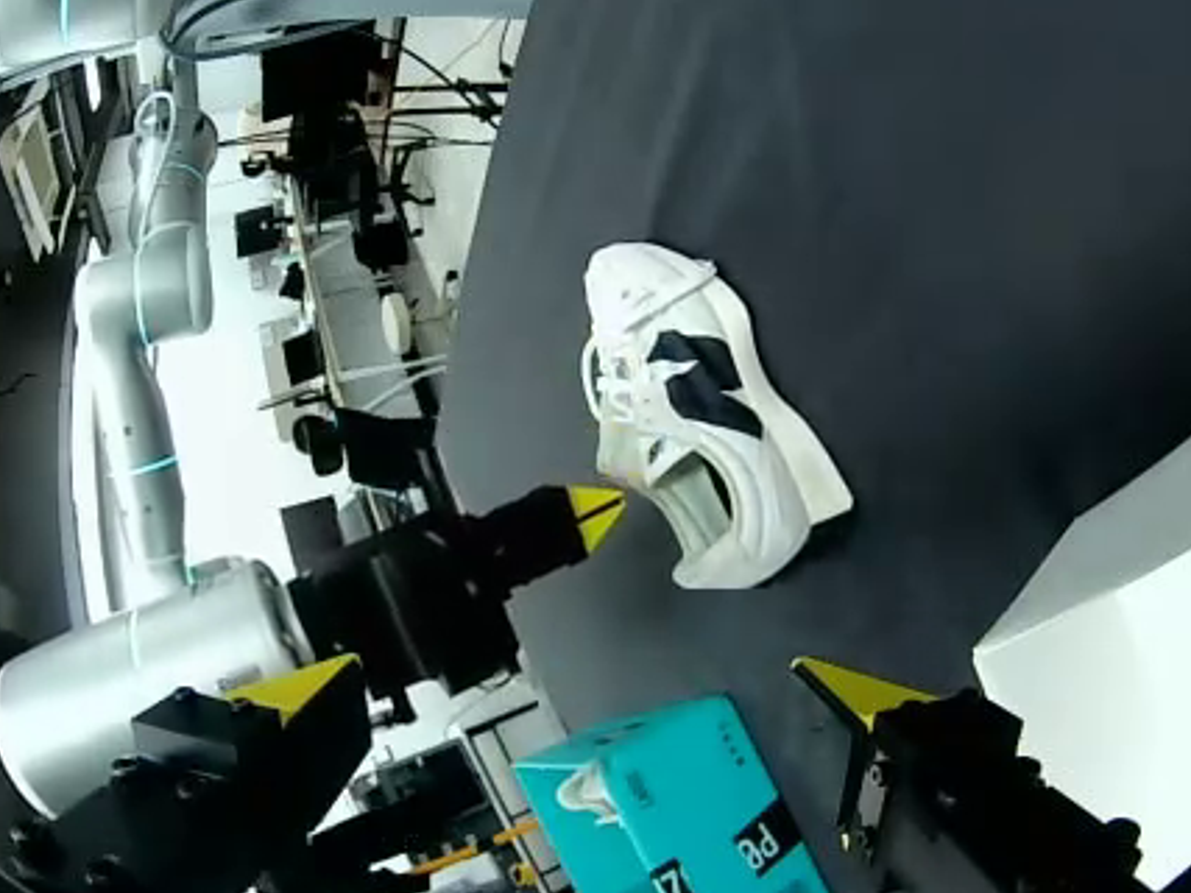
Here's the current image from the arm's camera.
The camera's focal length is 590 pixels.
Q1. Can you estimate how wide the shoe seen at (704, 439) actually is? Report lengths in cm.
A1. 13.1

